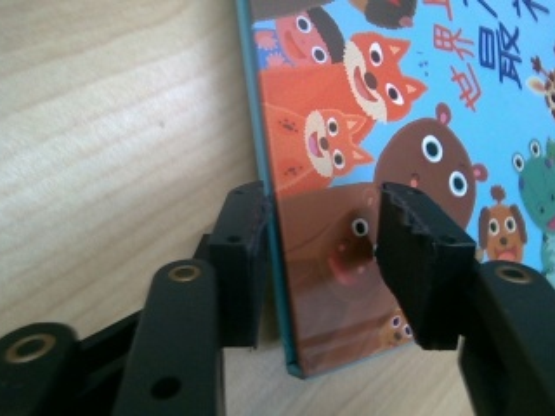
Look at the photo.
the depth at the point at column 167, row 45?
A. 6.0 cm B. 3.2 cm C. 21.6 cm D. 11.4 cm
D
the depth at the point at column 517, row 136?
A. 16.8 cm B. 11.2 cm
A
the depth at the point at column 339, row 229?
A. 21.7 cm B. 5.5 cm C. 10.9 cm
C
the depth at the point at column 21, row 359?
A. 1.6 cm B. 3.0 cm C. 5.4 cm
C
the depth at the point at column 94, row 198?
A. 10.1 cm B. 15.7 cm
A
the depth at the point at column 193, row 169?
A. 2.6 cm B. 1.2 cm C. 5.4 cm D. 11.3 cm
D
